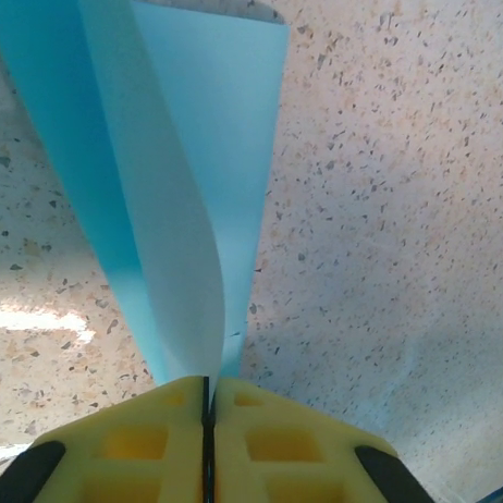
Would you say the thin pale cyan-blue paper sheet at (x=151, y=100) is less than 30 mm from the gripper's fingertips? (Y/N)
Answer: N.
